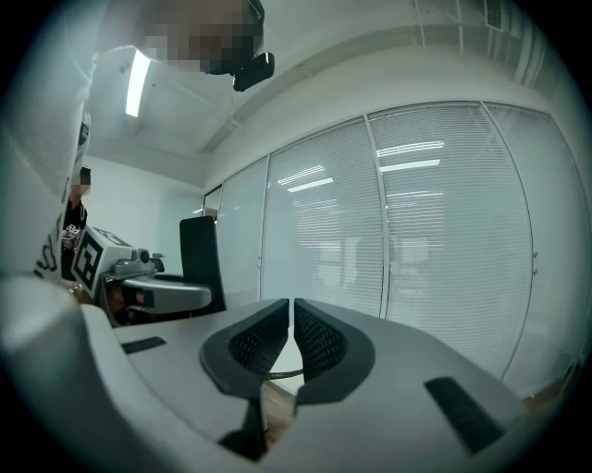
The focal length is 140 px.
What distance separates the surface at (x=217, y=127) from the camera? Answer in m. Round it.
Its depth is about 1.95 m.
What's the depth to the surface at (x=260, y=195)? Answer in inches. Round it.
Somewhere near 58 in.
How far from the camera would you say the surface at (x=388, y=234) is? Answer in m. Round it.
It's roughly 0.72 m from the lens.
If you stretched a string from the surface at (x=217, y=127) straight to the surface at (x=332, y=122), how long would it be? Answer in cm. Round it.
About 219 cm apart.
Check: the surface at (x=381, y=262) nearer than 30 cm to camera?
nope
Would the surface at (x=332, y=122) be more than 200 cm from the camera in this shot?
nope
